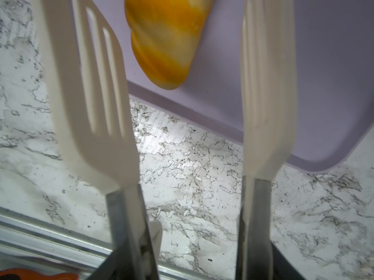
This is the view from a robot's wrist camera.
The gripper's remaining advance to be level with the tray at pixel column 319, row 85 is 87 millimeters.
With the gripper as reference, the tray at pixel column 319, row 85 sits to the right.
